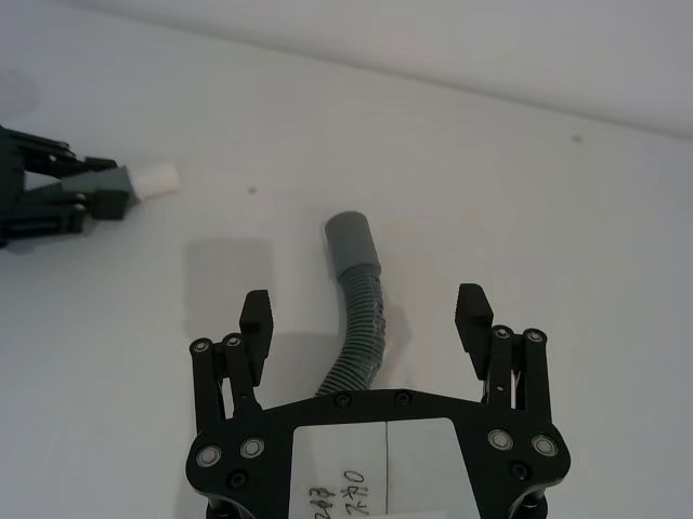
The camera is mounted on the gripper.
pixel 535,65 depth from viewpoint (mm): 345
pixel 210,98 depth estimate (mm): 329
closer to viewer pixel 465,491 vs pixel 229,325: pixel 465,491
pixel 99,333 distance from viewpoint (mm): 229
